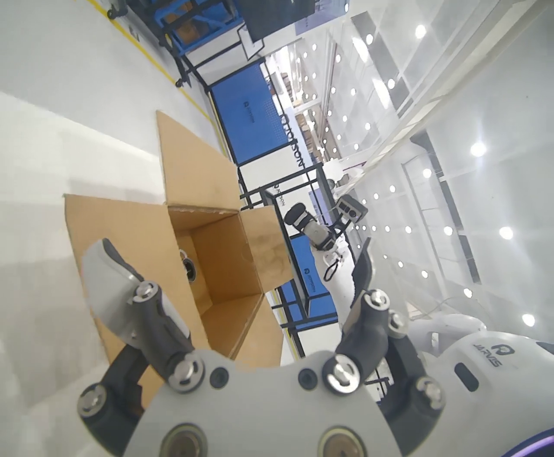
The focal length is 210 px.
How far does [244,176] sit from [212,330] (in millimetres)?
3102

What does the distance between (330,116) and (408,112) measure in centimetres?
203.5

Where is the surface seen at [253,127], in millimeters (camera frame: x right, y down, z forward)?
(-177, -1627, 3201)

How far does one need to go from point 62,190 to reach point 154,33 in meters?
2.79

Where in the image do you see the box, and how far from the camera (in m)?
(225,255), 0.561 m

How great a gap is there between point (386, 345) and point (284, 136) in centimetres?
339.2

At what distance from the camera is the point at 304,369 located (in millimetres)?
58

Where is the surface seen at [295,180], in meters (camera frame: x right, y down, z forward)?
(0.482, -0.799, 3.210)

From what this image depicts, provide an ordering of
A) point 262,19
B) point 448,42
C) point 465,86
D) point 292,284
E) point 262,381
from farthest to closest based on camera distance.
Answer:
point 465,86
point 448,42
point 262,19
point 292,284
point 262,381

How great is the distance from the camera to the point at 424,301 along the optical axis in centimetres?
508.7

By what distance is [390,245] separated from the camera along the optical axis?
625.2 centimetres

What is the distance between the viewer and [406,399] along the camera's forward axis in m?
0.06

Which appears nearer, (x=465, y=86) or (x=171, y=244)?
(x=171, y=244)

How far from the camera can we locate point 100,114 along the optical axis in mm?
1116

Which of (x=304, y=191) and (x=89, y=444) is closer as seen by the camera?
(x=89, y=444)

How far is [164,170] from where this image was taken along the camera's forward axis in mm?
254

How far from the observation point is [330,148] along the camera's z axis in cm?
601.7

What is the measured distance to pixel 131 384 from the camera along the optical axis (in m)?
0.07
